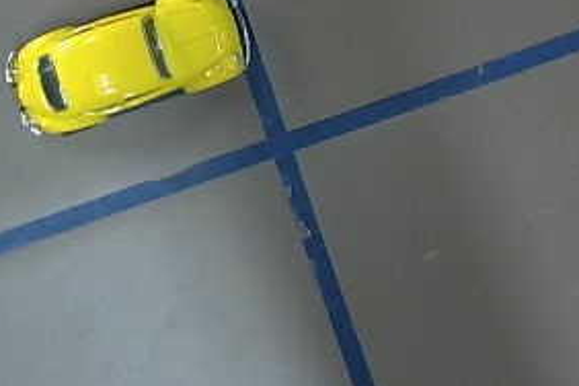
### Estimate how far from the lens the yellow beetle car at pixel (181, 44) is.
It's about 38.7 cm away.

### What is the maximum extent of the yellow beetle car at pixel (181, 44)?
around 10.0 cm

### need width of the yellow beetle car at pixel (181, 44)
Roughly 3.9 cm.

